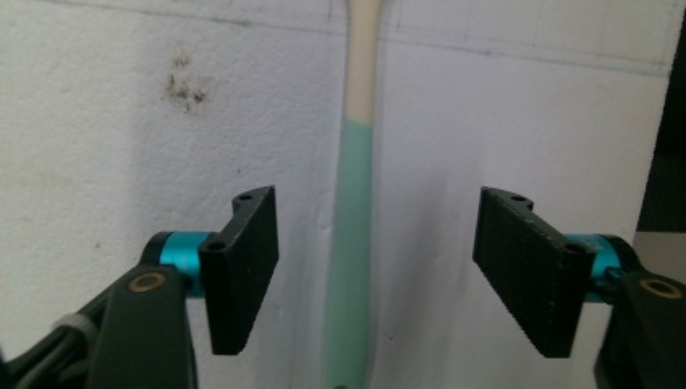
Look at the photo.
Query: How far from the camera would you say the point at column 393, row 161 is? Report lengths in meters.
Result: Depth: 0.13 m.
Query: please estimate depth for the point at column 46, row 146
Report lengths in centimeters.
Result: I'd say 12 cm.
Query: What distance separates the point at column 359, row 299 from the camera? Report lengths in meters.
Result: Its depth is about 0.13 m.
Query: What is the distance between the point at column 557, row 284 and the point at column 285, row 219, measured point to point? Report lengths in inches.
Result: approx 3 in
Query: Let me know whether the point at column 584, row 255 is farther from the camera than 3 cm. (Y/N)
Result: Y
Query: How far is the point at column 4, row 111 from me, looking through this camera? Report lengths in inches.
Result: 5 in.
